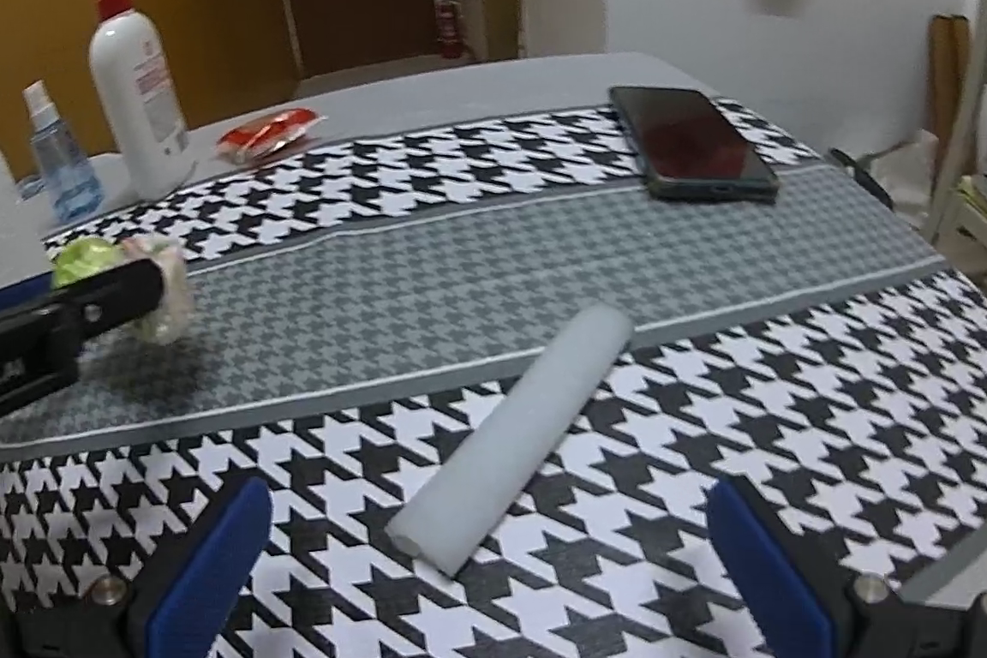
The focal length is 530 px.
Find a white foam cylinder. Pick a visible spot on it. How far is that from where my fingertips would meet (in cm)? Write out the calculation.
Where the fingertips would meet: at (492, 471), depth ~ 12.9 cm
White foam cylinder: at (529, 429), depth ~ 15.4 cm
Forward = object depth - fingertip depth = 15.4 - 12.9 = 2.5 cm
Right of the fingertips ~ 1.1 cm
Down from the fingertips ~ -0.6 cm
Straight-line distance = sqrt(forward**2 + right**2 + down**2) = sqrt(2.5**2 + 1.1**2 + (-0.6)**2) = 2.8 cm
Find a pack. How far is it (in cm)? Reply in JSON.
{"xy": [84, 260], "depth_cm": 16.6}
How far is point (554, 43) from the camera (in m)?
1.559
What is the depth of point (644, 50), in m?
1.195
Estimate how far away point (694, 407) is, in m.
0.165
